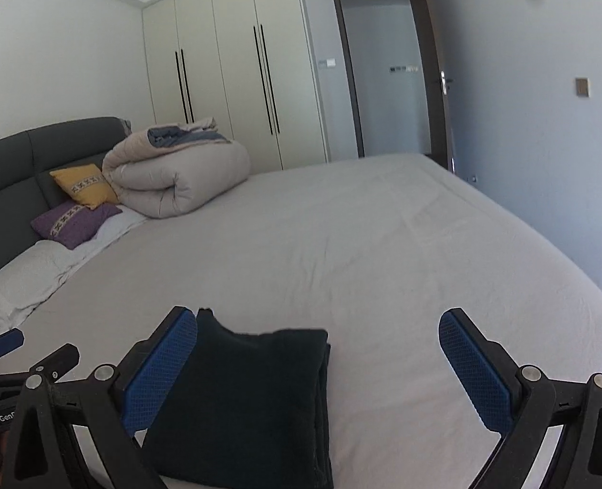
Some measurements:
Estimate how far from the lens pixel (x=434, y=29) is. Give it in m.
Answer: 1.59 meters
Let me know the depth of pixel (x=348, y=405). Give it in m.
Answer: 0.35 meters
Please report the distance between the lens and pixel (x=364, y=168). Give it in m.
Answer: 1.54 meters
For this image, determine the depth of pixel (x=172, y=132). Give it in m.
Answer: 1.36 meters
